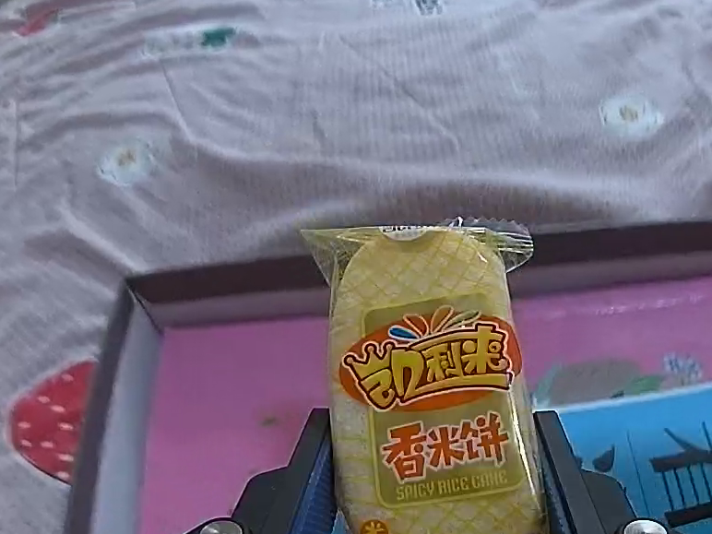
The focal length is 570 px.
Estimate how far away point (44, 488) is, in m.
0.17
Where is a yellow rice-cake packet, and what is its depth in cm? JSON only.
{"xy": [440, 501], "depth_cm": 9.7}
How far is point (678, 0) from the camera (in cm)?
40.5
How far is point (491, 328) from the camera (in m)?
0.12
